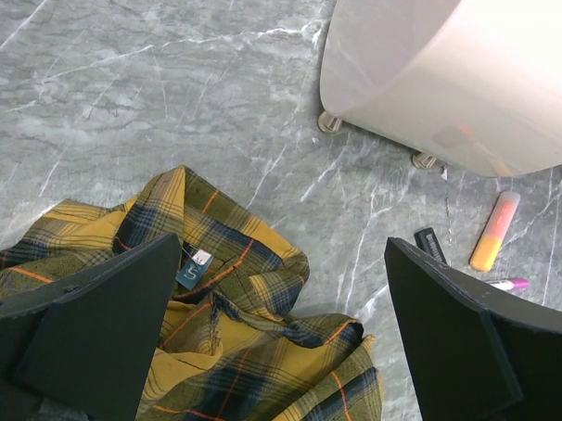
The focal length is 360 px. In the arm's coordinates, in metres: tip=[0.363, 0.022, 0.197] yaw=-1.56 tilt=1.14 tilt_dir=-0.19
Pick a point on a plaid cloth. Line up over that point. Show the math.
Plaid cloth: at (236, 358)
Where the gripper would land: (212, 260)
Offset right in the image ≈ 0.026 m
Offset up in the image ≈ -0.077 m
Image right, in the arm's axes = (cos(yaw), sin(yaw)) = (cos(-1.56), sin(-1.56)) = (0.011, -1.000)
Image up, in the arm's axes = (-sin(yaw), cos(yaw)) = (1.000, 0.011)
Move = offset right × image right + offset up × image up = 0.026 × (0.011, -1.000) + (-0.077) × (1.000, 0.011) = (-0.077, -0.027) m
Target = tip + move = (0.363, 0.022) + (-0.077, -0.027) = (0.286, -0.005) m
Distance to move = √((-0.077)² + (-0.027)²) = 0.082 m
Lined up already (within 0.02 m)? 0.082 ≥ 0.02, so no
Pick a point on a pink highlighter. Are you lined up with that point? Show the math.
Pink highlighter: at (487, 248)
Where the gripper would land: (212, 260)
Offset right in the image ≈ 0.325 m
Offset up in the image ≈ 0.023 m
Image right, in the arm's axes = (cos(yaw), sin(yaw)) = (cos(-1.56), sin(-1.56)) = (0.011, -1.000)
Image up, in the arm's axes = (-sin(yaw), cos(yaw)) = (1.000, 0.011)
Move = offset right × image right + offset up × image up = 0.325 × (0.011, -1.000) + 0.023 × (1.000, 0.011) = (0.027, -0.325) m
Target = tip + move = (0.363, 0.022) + (0.027, -0.325) = (0.390, -0.303) m
Distance to move = √(0.027² + (-0.325)²) = 0.326 m
Lined up (within 0.02 m)? 0.326 ≥ 0.02, so no
